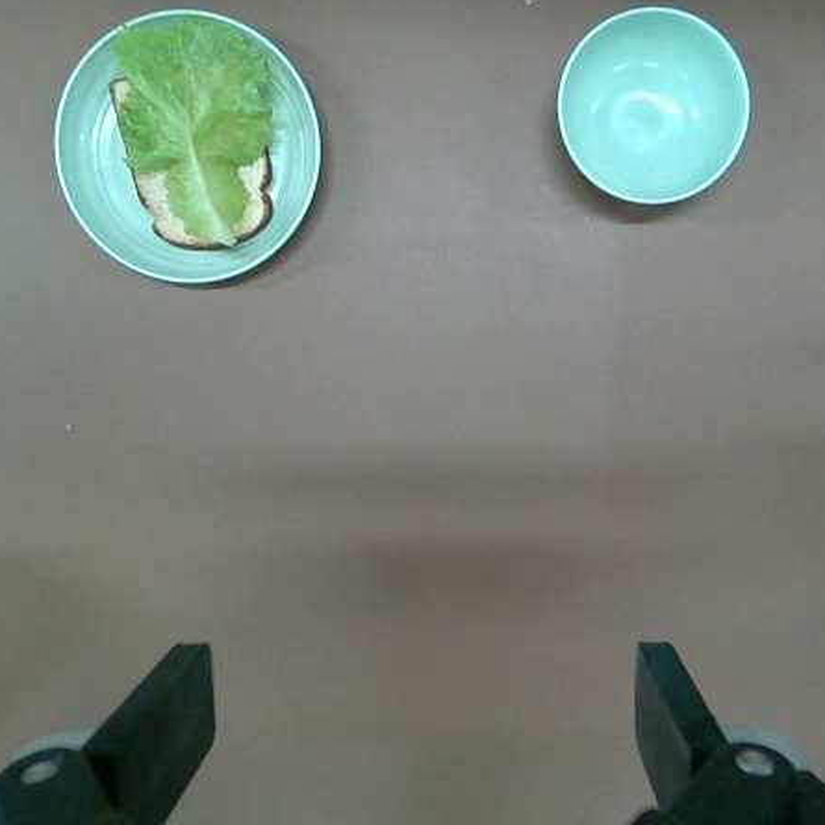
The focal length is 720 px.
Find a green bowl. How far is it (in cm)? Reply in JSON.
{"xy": [653, 102], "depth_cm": 54.7}
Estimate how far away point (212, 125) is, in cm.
52.7
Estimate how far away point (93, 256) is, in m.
0.568
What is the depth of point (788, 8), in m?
0.546
